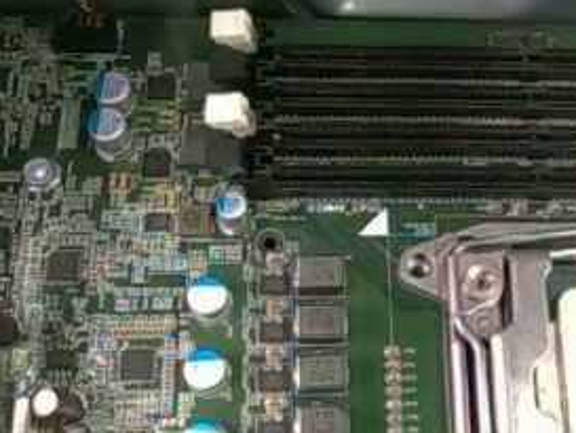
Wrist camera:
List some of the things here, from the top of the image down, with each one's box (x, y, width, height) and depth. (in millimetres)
1. blue silver capacitor: [93, 70, 44, 46], 184 mm
2. blue silver capacitor: [87, 108, 48, 55], 180 mm
3. silver screw: [21, 156, 40, 38], 183 mm
4. blue silver capacitor: [213, 186, 36, 51], 178 mm

